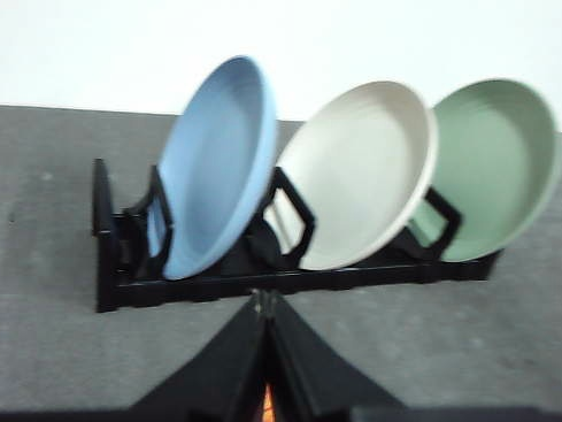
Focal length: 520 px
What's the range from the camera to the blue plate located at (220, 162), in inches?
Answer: In this image, the depth of the blue plate located at (220, 162) is roughly 18.6 in.
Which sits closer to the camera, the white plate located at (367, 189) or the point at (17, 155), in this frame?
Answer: In this photo, of the white plate located at (367, 189) and the point at (17, 155), the one closer to the camera is the white plate located at (367, 189).
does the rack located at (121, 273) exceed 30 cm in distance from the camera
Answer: yes
